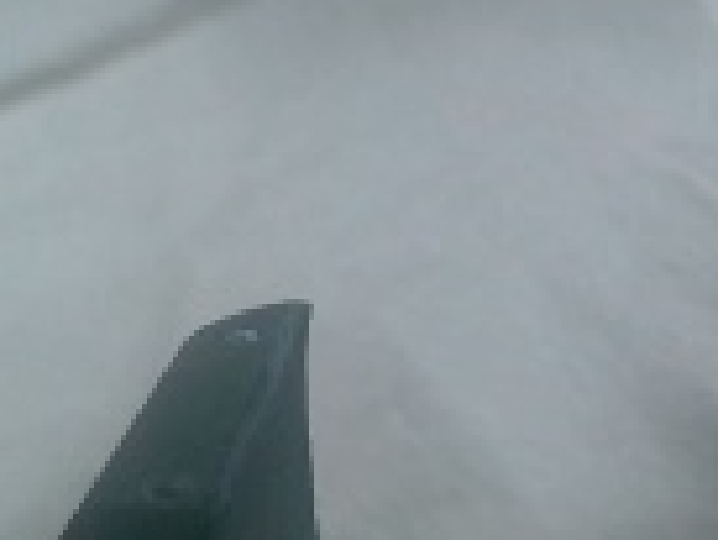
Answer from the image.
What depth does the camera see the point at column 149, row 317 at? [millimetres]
~157 millimetres

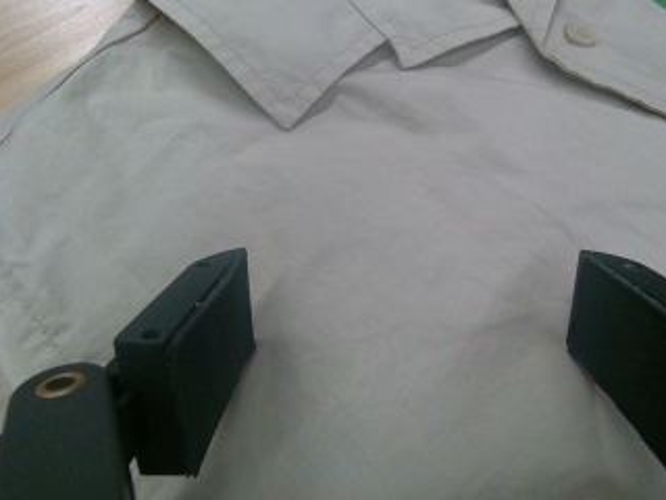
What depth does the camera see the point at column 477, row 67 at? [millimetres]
~137 millimetres

